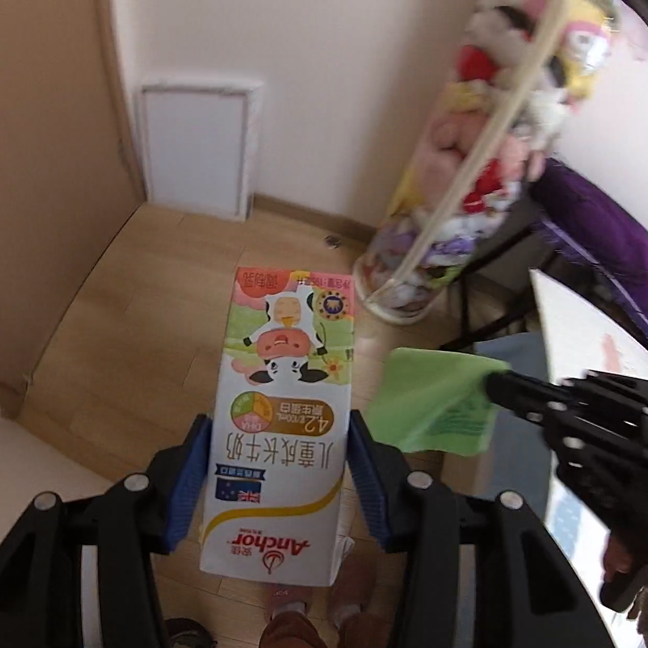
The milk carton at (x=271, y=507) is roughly 44 millimeters across.
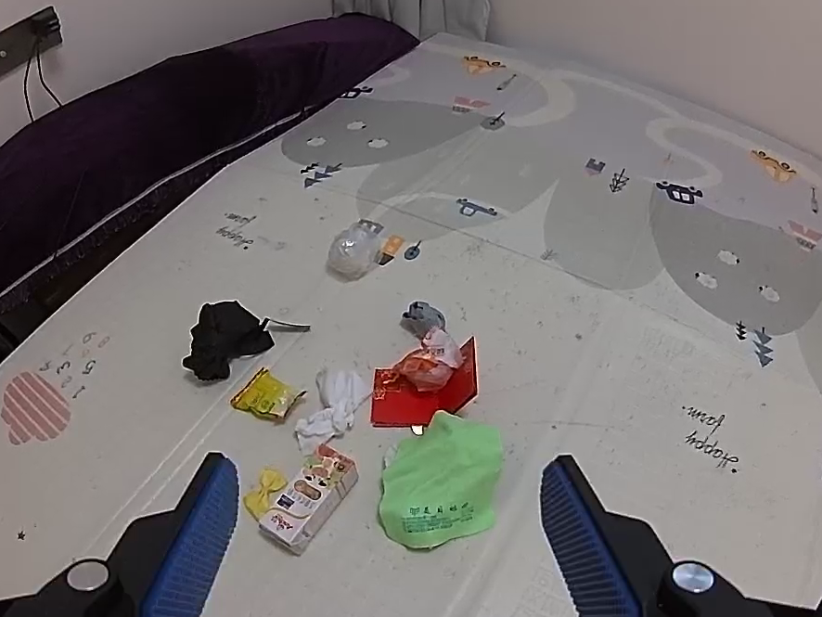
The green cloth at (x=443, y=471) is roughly 124 millimeters across.
